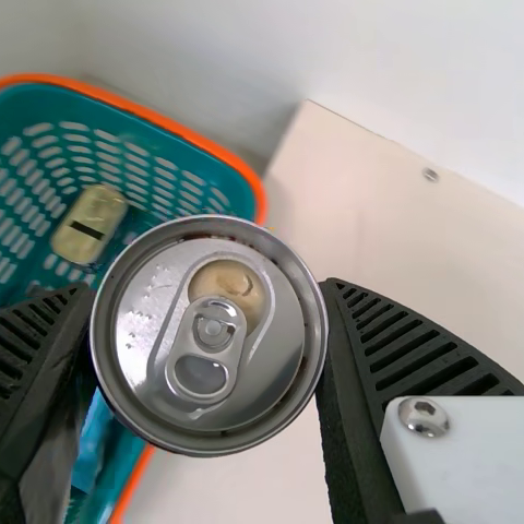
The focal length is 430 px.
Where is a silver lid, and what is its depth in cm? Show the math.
Position in the image: (206, 373)
Edge pixels: (209, 216), (209, 454)
Span in the image = 454 - 216 = 238 px
True span: about 5.7 cm
Distance = focal length * true span / span in the image = 430 * 5.7 / 238 = 10.3 cm
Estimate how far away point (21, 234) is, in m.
0.474
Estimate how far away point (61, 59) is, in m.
0.556
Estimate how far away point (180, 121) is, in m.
0.610
